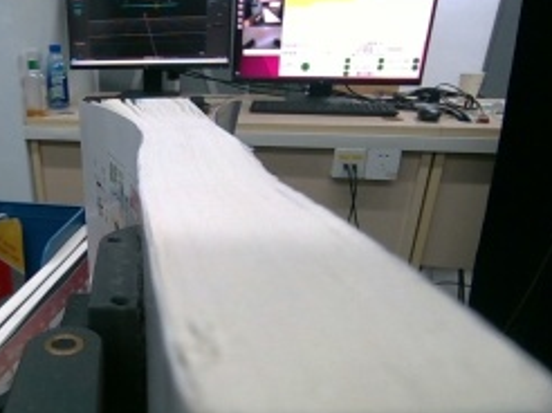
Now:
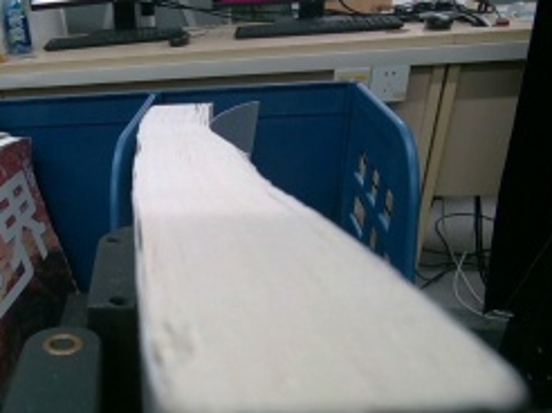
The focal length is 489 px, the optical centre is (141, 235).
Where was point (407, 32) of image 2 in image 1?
[401, 121]
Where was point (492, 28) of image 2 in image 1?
[475, 124]
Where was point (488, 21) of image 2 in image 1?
[471, 116]
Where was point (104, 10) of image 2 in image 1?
[134, 74]
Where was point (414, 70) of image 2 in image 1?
[404, 154]
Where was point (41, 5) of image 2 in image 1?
[79, 65]
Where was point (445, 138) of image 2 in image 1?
[431, 214]
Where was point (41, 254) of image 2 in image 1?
hidden
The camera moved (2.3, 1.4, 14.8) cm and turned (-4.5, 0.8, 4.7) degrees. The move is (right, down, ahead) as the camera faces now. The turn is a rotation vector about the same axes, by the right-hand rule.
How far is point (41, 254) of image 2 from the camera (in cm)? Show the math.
In image 1: hidden, so can't triangulate
Estimated depth ≈ 22.1 cm
